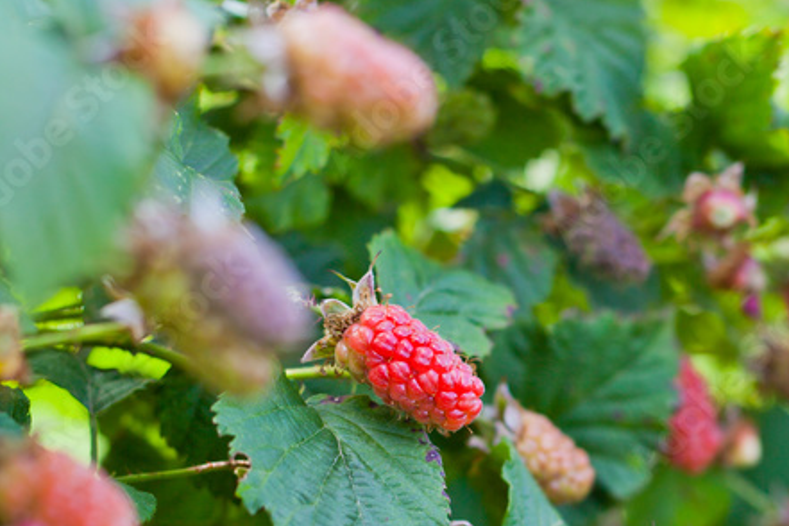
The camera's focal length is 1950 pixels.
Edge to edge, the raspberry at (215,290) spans 20 mm.
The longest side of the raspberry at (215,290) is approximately 30 mm.
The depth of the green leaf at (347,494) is 361 mm.
